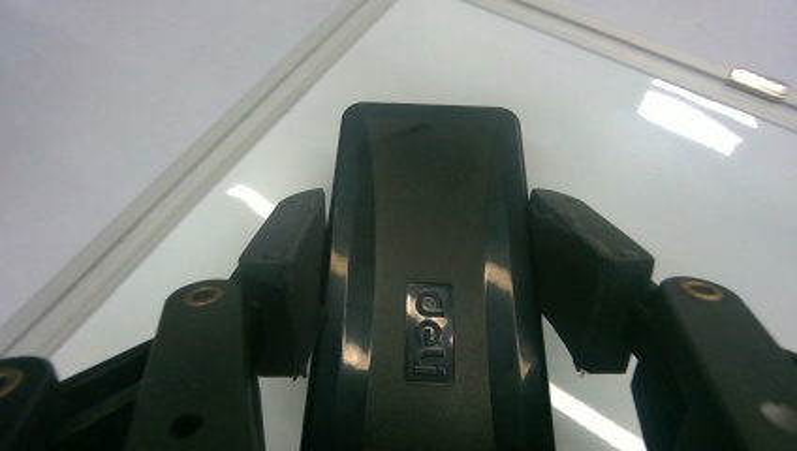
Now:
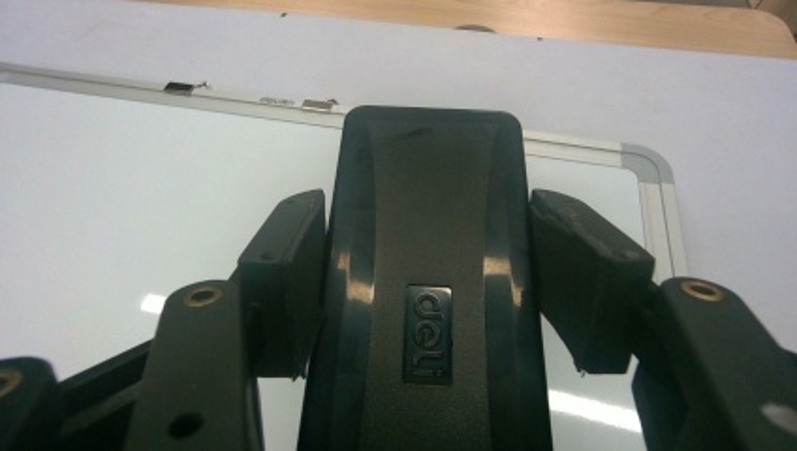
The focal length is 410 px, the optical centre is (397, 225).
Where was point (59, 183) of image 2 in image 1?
hidden
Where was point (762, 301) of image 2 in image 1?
out of view
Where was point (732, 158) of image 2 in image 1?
out of view
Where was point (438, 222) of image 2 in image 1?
moved
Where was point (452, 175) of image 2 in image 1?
moved
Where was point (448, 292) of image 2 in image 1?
moved
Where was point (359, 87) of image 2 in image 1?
out of view
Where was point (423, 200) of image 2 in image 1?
moved
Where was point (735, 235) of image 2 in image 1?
out of view
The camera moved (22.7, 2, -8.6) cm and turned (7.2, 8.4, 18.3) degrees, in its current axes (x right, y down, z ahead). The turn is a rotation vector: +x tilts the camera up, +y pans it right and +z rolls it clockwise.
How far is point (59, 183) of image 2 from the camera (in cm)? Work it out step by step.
Same point in image 1: hidden, so can't triangulate
Estimated depth ≈ 22.7 cm
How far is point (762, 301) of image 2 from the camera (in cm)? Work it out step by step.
Same point in image 1: out of view, so can't triangulate
Estimated depth ≈ 18.8 cm
